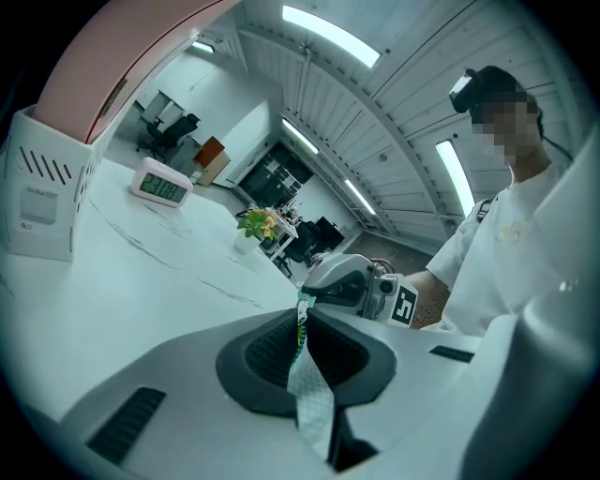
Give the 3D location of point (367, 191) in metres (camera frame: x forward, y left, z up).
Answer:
(3.468, -1.750, 1.294)

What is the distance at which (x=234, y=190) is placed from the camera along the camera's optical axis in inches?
160.71

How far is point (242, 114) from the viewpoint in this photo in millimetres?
2205

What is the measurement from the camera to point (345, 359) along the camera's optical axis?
61mm

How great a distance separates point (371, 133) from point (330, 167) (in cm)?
197.7

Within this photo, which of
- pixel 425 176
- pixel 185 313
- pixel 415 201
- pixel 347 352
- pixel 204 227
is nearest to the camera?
pixel 347 352

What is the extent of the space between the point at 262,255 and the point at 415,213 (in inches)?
131.05

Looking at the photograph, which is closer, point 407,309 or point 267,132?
point 407,309

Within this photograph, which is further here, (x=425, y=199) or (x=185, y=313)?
(x=425, y=199)

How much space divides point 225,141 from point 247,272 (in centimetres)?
332.0

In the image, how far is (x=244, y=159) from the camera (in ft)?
11.582

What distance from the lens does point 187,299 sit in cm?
16.4

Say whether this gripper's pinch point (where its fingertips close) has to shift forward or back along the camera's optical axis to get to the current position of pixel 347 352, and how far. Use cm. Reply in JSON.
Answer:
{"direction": "back", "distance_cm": 5.0}

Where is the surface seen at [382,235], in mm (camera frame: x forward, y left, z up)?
(3921, -2424, 134)

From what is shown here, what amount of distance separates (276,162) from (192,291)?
4.647 m

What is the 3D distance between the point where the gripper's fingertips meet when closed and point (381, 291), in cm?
12.6

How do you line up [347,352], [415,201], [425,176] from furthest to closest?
[415,201] → [425,176] → [347,352]

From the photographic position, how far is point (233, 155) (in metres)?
3.019

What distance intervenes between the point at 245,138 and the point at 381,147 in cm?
296.1

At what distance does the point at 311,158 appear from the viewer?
4.018 metres

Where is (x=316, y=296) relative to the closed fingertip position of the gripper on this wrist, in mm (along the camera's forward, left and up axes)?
(28, -7, -4)

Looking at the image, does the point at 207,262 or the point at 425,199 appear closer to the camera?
the point at 207,262

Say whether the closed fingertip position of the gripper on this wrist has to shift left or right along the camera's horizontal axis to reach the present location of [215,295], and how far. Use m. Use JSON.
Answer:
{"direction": "left", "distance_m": 0.155}

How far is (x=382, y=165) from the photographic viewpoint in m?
2.374

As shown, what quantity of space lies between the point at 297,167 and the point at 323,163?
0.828 meters

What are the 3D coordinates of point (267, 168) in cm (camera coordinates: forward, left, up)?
(406.6, 104.1, 223.9)

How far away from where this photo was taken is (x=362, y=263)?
0.179 m
